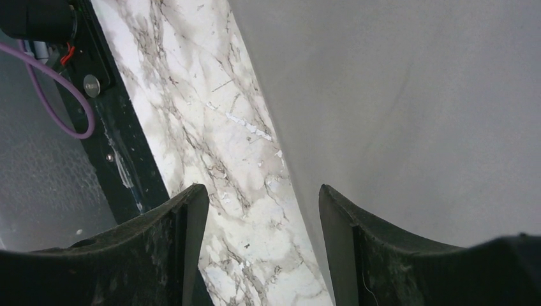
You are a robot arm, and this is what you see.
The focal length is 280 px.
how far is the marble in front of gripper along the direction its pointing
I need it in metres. about 0.212 metres
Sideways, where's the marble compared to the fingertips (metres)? 0.101 metres left
